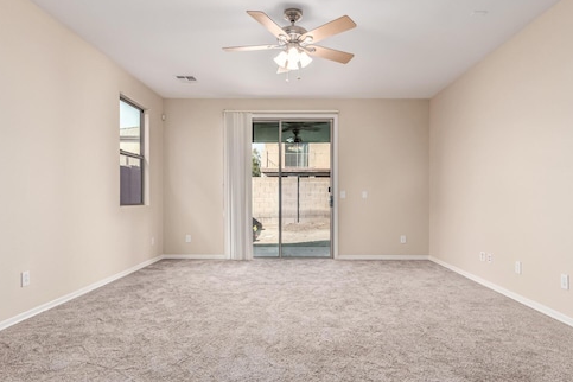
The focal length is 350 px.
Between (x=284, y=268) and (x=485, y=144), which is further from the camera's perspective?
(x=284, y=268)

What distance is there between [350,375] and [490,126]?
3.34 metres

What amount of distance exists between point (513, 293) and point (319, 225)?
3.29 m

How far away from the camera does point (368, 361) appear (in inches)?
79.8

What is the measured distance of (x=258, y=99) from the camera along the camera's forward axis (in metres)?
5.76

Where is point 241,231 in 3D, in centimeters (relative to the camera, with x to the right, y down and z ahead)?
(-73, 68, 566)

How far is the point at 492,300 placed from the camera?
3.27 m

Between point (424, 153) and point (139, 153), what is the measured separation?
449cm

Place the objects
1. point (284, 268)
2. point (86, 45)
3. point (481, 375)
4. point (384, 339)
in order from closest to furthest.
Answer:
point (481, 375) < point (384, 339) < point (86, 45) < point (284, 268)

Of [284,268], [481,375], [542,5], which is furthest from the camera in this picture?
[284,268]

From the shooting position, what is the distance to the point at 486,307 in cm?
305

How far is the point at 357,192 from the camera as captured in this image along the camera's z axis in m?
5.69

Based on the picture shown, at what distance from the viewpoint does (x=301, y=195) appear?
19.9 ft

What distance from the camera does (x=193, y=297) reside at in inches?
137

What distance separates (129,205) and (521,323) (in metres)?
4.56

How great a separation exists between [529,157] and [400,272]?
214 cm

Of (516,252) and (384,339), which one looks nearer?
(384,339)

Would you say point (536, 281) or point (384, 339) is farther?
point (536, 281)

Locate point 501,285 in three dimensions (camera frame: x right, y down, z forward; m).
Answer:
(2.29, 1.01, 3.59)

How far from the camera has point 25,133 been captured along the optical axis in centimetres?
291

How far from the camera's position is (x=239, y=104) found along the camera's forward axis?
5779 mm

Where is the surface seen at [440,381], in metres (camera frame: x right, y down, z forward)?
(0.82, 1.01, 1.78)

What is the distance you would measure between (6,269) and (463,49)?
4.75 metres
